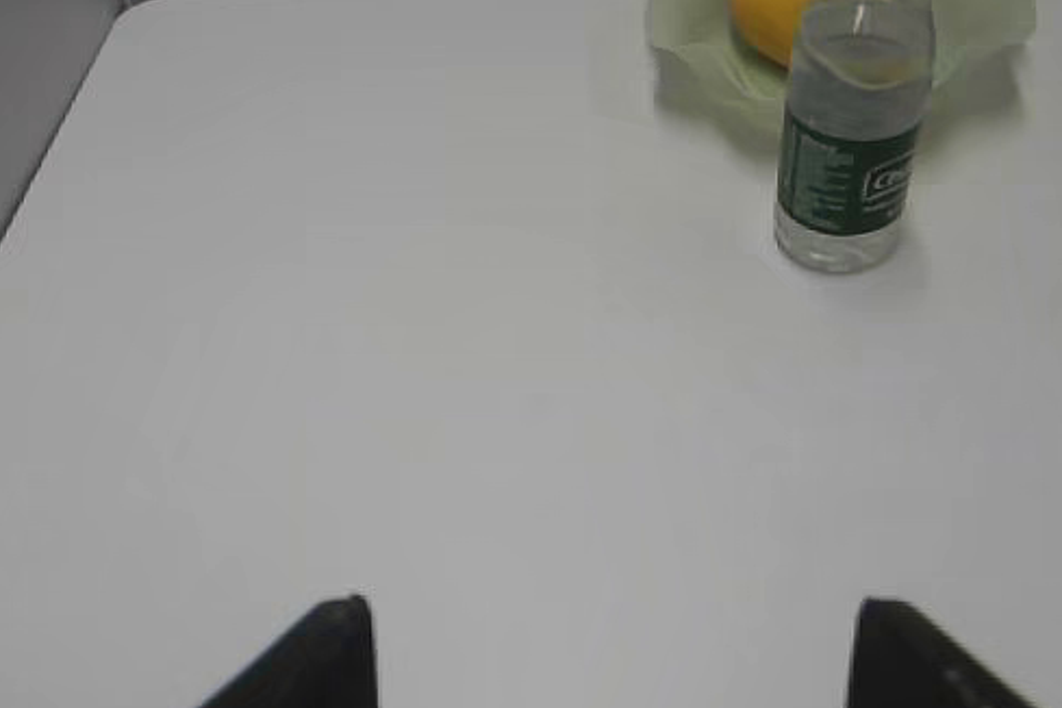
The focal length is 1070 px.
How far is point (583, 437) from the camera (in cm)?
44.4
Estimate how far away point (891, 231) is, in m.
0.492
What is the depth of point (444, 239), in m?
0.532
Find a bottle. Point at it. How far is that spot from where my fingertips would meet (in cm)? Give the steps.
Where the fingertips would meet: at (604, 673), depth ≈ 12.0 cm
Bottle: at (867, 42), depth ≈ 42.3 cm
Forward = object depth - fingertip depth = 42.3 - 12.0 = 30.3 cm
Right of the fingertips ≈ 10.9 cm
Down from the fingertips ≈ -16.9 cm
Total distance = √(forward² + right² + down²) = √(30.3² + 10.9² + (-16.9)²) = 36.4 cm
